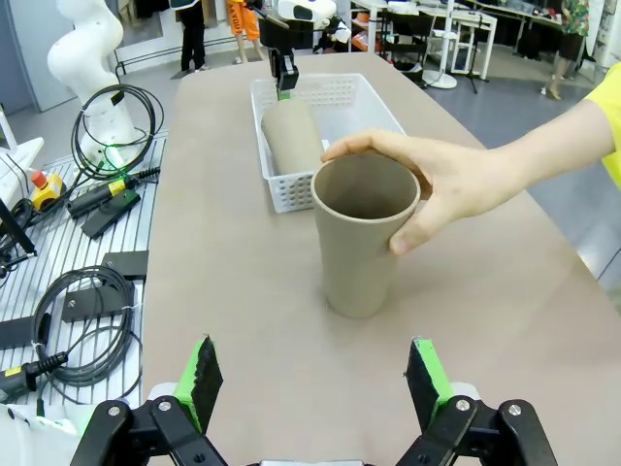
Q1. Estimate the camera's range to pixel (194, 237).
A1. 45.7 centimeters.

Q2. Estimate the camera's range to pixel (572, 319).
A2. 35.1 centimeters.

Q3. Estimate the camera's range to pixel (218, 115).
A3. 69.9 centimeters.

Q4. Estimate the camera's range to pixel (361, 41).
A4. 285.8 centimeters.

